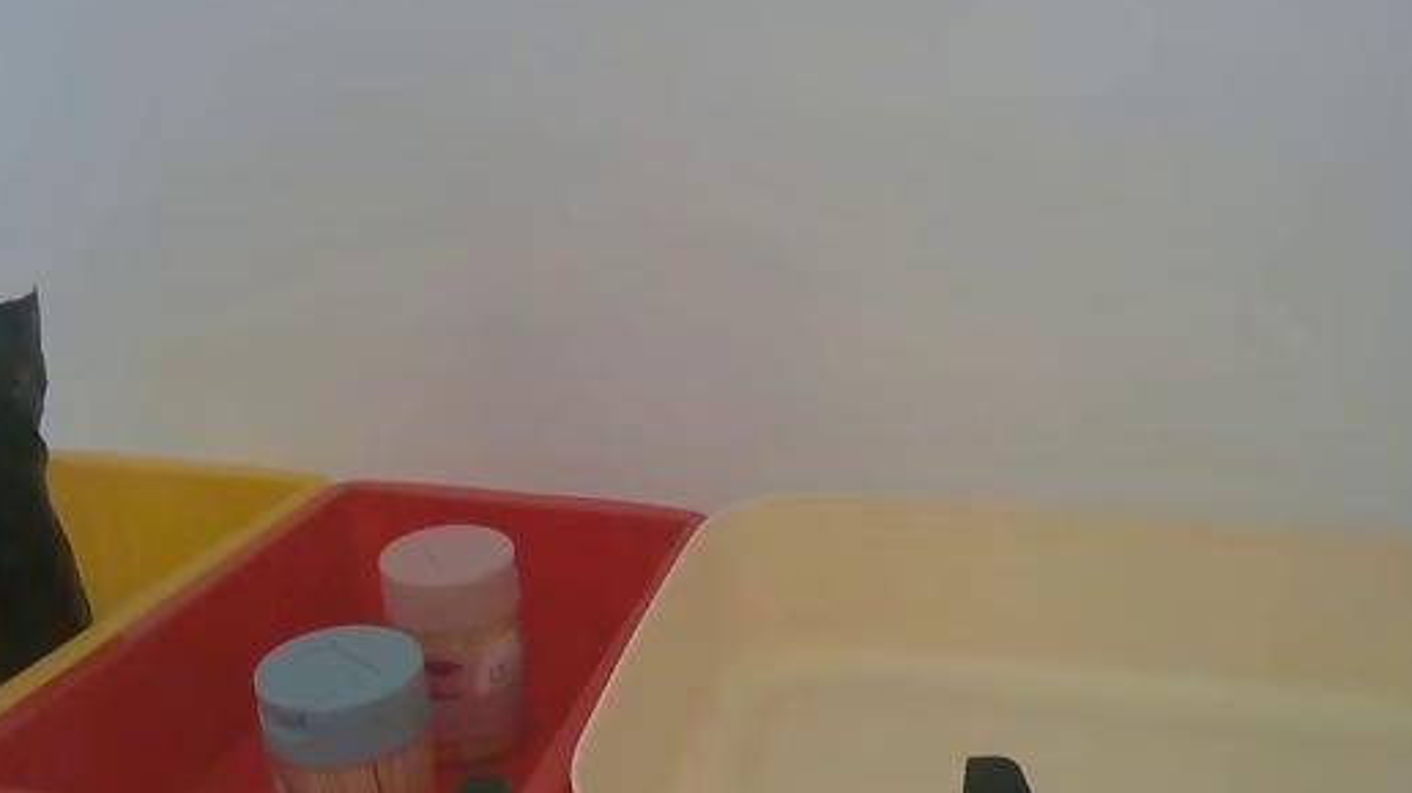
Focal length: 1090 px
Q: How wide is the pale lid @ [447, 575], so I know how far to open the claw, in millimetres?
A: 46 mm
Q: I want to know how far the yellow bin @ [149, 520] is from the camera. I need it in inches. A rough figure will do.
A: 21 in
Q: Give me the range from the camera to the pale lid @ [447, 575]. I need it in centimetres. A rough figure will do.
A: 38 cm
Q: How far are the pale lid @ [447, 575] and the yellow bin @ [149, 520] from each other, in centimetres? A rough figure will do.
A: 23 cm
